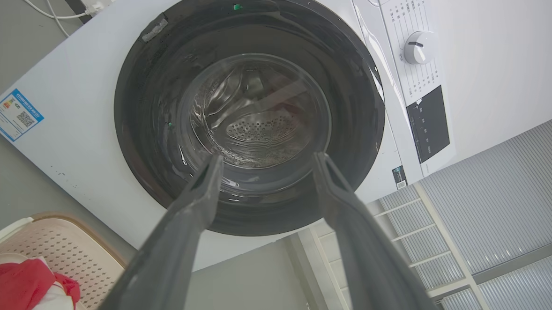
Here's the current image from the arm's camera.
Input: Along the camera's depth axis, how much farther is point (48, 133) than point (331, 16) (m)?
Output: 0.093 m.
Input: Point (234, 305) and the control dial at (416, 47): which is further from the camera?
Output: Point (234, 305).
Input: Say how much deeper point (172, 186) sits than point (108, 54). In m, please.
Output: 0.112 m.
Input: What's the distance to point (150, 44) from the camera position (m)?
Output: 0.335 m.
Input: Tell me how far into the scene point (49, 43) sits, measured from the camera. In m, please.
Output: 0.658 m.
